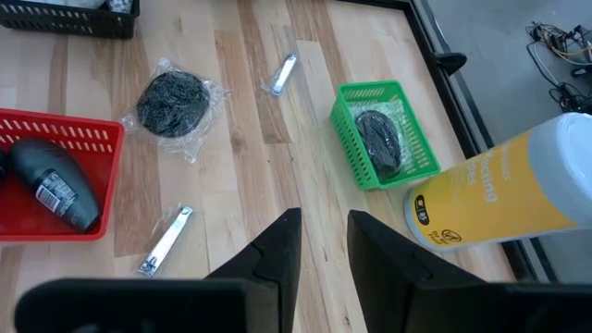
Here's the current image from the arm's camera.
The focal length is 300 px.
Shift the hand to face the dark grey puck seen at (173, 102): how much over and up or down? Left by 16.4 cm, up by 0.1 cm.
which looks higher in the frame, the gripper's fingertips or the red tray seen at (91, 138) The red tray seen at (91, 138).
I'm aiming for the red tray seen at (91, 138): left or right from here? Left.
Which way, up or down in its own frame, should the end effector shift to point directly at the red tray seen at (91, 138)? Down.
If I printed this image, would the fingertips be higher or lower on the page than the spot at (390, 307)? Higher.
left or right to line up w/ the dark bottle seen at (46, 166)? Left.
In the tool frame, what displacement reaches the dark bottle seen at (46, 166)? Left by 23.2 cm, down by 3.6 cm, forward by 15.1 cm.
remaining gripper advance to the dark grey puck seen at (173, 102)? Approximately 28.2 cm.
